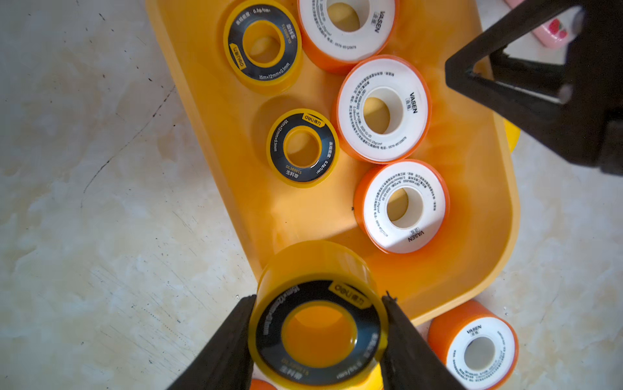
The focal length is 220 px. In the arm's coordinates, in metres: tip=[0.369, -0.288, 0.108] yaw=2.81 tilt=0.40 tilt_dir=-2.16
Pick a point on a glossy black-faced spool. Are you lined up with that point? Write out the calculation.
Glossy black-faced spool: at (313, 266)
Spot straight below the gripper: (313, 312)
Offset right in the image: about -0.001 m
Offset up in the image: about 0.027 m
Image right, in the arm's axes = (cos(yaw), sin(yaw)) = (cos(2.81), sin(2.81)) = (-0.946, 0.326)
Image up, in the arm's axes = (-sin(yaw), cos(yaw)) = (-0.326, -0.946)
Move = offset right * image right + offset up * image up = -0.001 * (-0.946, 0.326) + 0.027 * (-0.326, -0.946) = (-0.008, -0.026) m
Target = tip + move = (0.369, -0.288) + (-0.008, -0.026) = (0.361, -0.314) m
Length of the move = sqrt((-0.008)^2 + (-0.026)^2) = 0.027 m
Lined up (within 0.02 m)? 0.027 >= 0.02, so no
